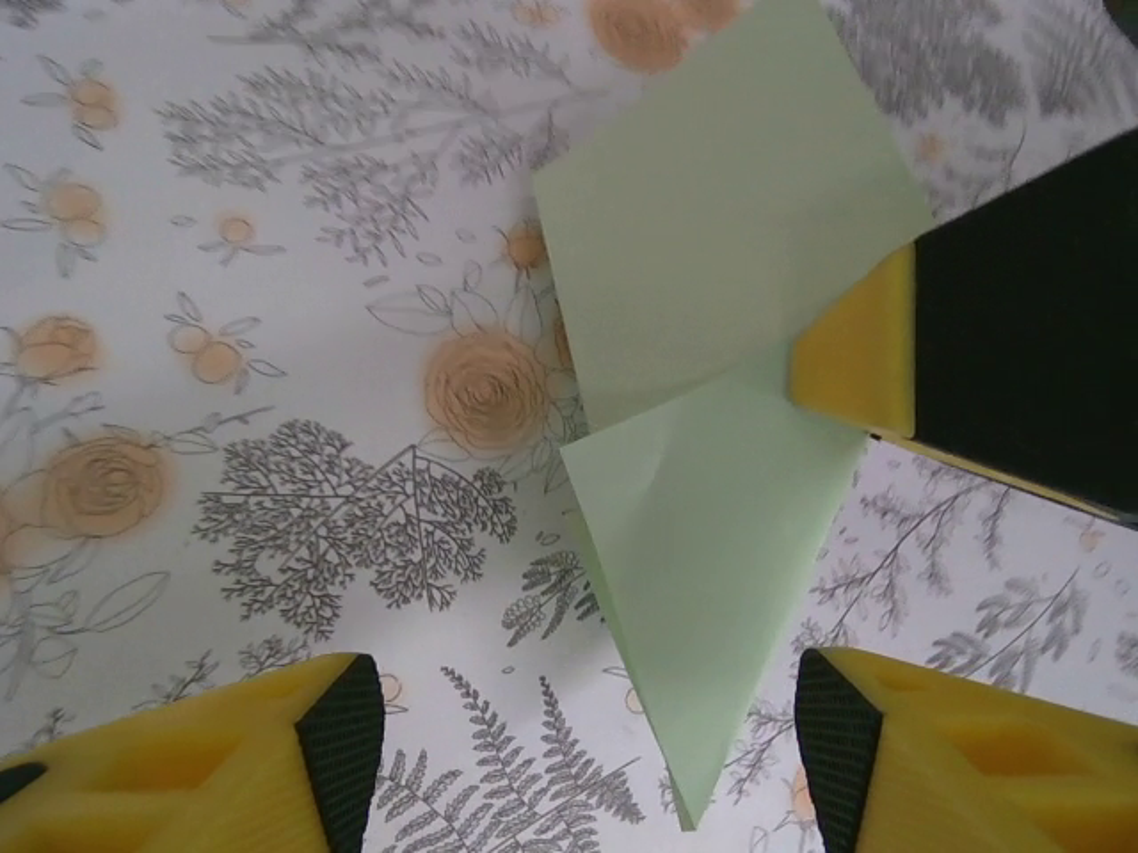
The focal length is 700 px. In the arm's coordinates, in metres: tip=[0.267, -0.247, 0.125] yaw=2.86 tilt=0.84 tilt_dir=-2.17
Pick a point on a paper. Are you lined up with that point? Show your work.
Paper: pixel (753, 187)
Going straight down, the gripper lands at: (456, 674)
Offset right in the image ≈ 0.058 m
Offset up in the image ≈ 0.118 m
Image right, in the arm's axes = (cos(yaw), sin(yaw)) = (cos(2.86), sin(2.86)) = (-0.961, 0.278)
Image up, in the arm's axes = (-sin(yaw), cos(yaw)) = (-0.278, -0.961)
Move = offset right × image right + offset up × image up = 0.058 × (-0.961, 0.278) + 0.118 × (-0.278, -0.961) = (-0.089, -0.097) m
New position = tip + move = (0.267, -0.247) + (-0.089, -0.097) = (0.178, -0.344) m
Length of the move = √((-0.089)² + (-0.097)²) = 0.132 m
Lined up (within 0.02 m)? 0.132 ≥ 0.02, so no
